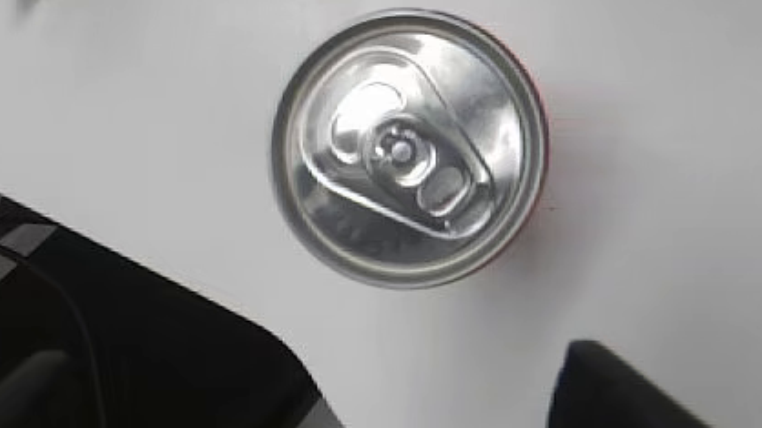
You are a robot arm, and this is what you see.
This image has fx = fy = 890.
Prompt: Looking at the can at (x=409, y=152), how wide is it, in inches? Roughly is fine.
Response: 2 in

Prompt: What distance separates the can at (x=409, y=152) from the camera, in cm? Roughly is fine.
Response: 17 cm

